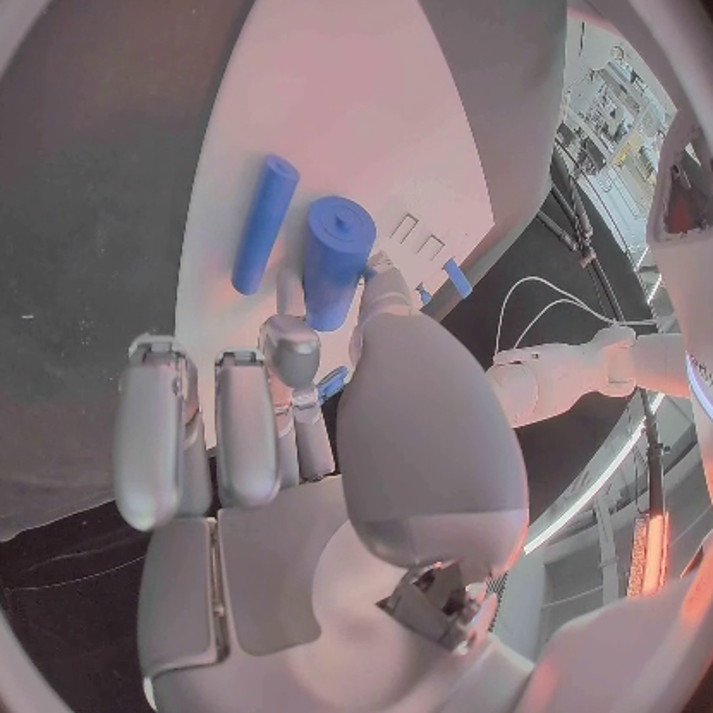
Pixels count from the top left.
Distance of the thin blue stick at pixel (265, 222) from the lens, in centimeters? approx. 7.9 centimeters
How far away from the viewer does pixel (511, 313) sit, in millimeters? approx. 673 millimeters
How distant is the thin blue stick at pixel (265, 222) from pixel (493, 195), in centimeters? approx. 28.9 centimeters
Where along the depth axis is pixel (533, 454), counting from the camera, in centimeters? approx. 86.0 centimeters
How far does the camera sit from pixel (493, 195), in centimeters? approx. 23.7 centimeters
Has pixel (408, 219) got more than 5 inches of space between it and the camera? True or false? true
